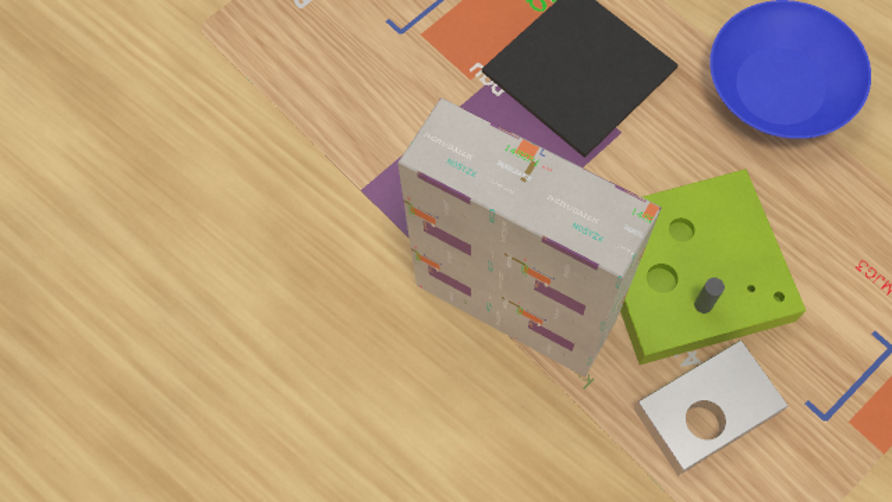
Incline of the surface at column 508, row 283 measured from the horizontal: 90 degrees
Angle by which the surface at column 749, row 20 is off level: 54 degrees
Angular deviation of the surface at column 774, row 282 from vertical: 90 degrees
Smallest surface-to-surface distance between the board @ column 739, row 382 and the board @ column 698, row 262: 0.5 centimeters
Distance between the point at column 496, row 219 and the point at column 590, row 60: 23.3 centimeters
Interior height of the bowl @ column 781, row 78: 2.1 centimeters
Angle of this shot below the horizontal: 68 degrees
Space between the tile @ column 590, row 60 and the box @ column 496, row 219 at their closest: 8.2 centimeters
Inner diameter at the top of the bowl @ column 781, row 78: 9.0 centimeters
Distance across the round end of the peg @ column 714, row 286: 1.0 centimeters
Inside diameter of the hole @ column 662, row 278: 1.7 centimeters
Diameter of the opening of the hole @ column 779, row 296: 0.6 centimeters
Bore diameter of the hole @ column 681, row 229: 1.4 centimeters
